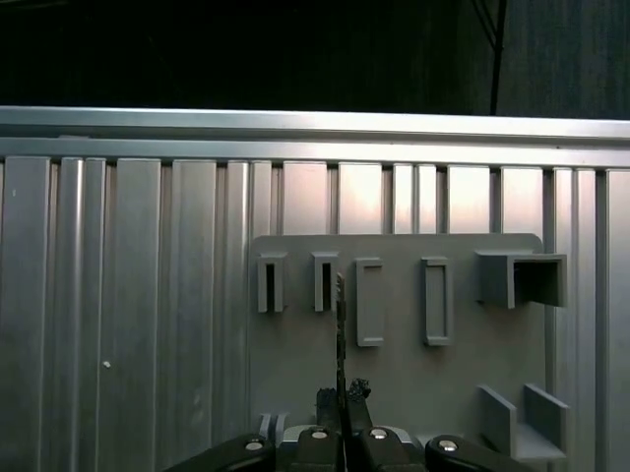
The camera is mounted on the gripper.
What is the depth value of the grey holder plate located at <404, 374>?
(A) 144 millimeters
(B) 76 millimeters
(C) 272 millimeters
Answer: C
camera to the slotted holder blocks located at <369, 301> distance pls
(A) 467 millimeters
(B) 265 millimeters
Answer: B
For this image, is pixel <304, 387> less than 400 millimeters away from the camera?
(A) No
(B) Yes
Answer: B
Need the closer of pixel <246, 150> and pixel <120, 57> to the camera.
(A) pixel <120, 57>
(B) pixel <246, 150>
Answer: B
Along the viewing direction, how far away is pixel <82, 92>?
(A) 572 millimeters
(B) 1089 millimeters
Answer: B
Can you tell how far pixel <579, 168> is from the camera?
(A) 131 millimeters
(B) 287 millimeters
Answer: B
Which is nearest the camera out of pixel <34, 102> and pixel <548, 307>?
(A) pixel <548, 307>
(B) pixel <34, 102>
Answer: A
